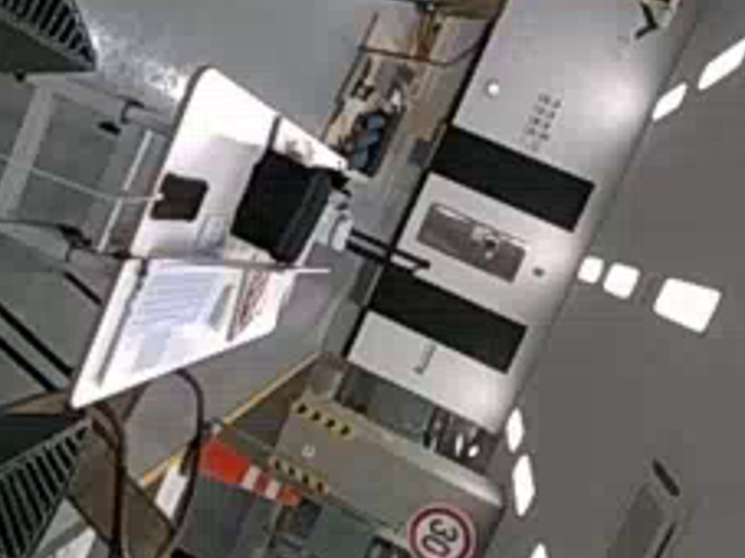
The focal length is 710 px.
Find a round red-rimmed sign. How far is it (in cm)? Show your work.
Position in the image: (441, 526)
Endpoints: (408, 538), (474, 538)
Size in the image = 474 - 408 = 66 px
Physical size ~ 45.2 cm
Distance from the camera = focal length * physical size / size in the image = 710 * 45.2 / 66 = 486.2 cm
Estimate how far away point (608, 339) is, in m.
6.337
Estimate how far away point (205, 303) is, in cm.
153.6
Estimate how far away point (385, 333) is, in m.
9.466
